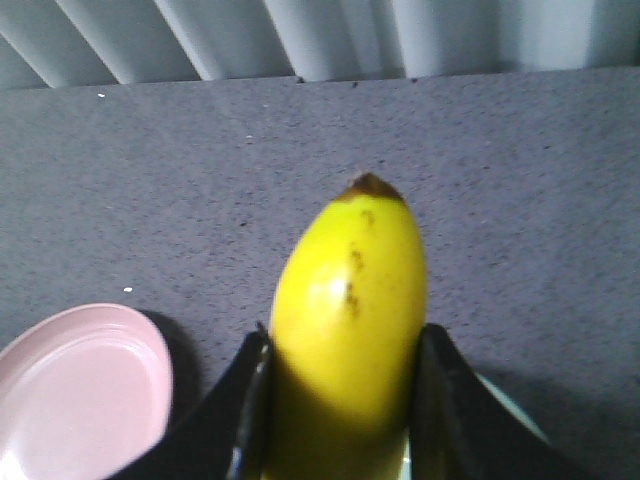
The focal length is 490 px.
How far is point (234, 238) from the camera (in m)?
0.446
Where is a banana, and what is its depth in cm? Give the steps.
Location: (350, 299)
Edge pixels: (270, 324), (419, 332)
Apparent size = sqrt((419 - 270)^2 + (332 - 324)^2) = 149 px
Actual size: about 3.0 cm
Distance = focal length * actual size / apparent size = 490 * 3.0 / 149 = 9.9 cm
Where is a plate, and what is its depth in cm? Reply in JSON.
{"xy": [87, 380], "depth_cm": 39.8}
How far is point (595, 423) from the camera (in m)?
0.281
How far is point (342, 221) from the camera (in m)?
0.099
